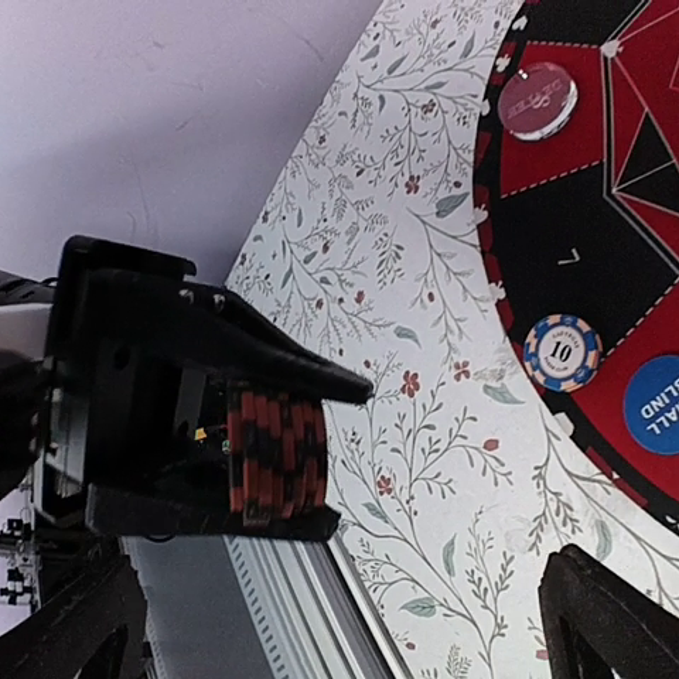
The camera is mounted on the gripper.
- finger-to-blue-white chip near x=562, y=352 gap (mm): 189
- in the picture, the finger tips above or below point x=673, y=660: above
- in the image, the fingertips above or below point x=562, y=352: below
